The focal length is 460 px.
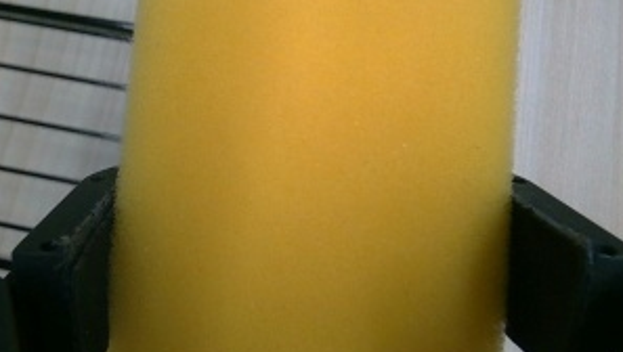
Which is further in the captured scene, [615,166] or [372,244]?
[615,166]

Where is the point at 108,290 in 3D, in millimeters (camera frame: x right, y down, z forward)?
(-36, 20, 77)

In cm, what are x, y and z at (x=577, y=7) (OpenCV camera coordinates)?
(11.6, -7.4, 21.1)

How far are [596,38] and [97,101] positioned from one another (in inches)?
8.48

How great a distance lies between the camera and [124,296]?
0.08 m

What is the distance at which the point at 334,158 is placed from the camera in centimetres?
7.3

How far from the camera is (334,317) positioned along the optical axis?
7.4 cm

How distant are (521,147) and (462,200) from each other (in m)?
0.14

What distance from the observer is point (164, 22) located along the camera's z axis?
7.0cm

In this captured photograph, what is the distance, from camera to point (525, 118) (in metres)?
0.20

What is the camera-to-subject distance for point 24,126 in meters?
0.17

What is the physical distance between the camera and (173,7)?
2.74 inches

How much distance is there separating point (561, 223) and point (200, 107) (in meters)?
0.06

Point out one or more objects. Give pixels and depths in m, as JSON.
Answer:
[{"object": "sponge", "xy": [319, 164], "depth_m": 0.073}]

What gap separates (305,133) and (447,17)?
0.03 metres

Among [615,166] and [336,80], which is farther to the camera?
[615,166]

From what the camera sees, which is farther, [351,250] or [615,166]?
[615,166]

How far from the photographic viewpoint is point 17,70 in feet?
0.58
